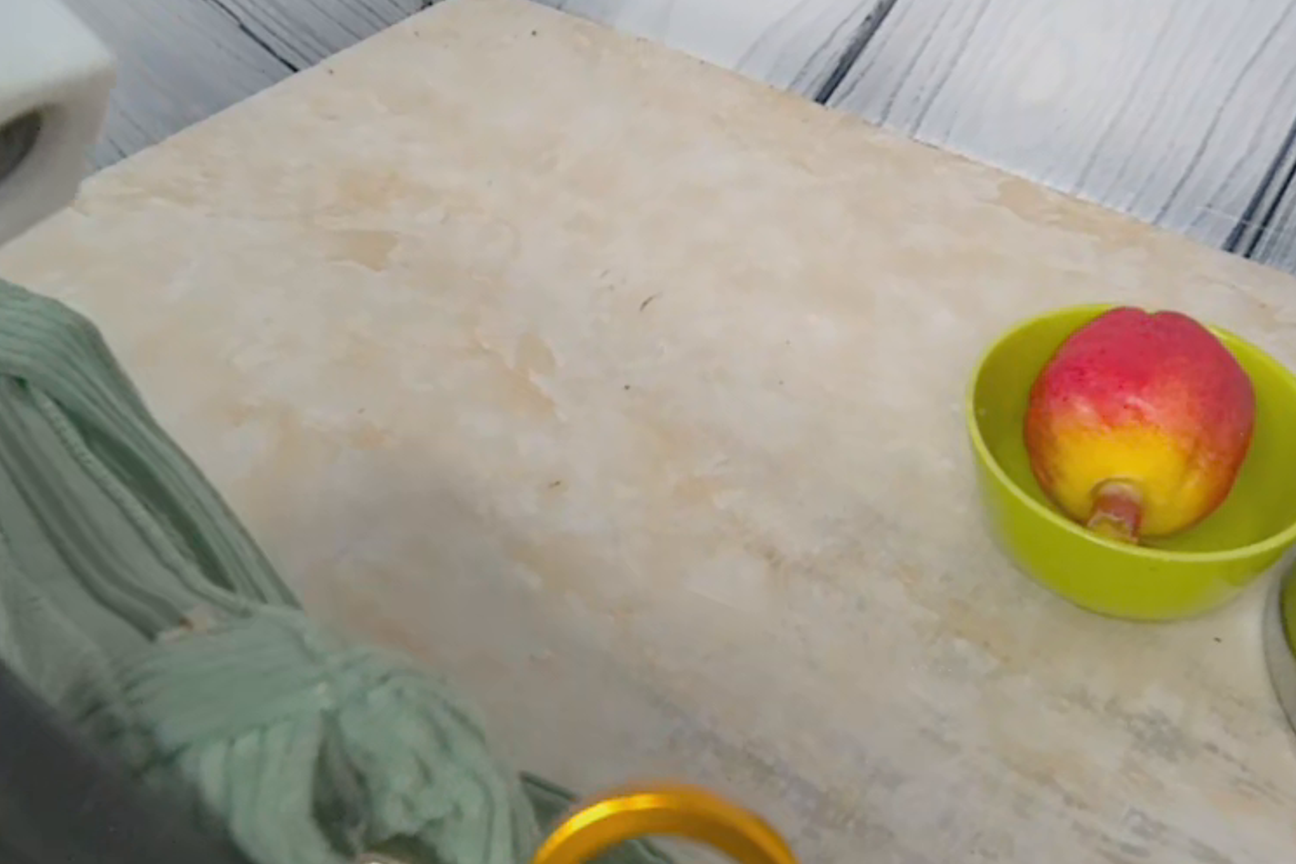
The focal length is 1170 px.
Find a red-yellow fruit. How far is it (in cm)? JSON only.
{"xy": [1136, 407], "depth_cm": 34.1}
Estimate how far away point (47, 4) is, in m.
0.140
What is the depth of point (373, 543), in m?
0.386
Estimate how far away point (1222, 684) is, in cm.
34.9
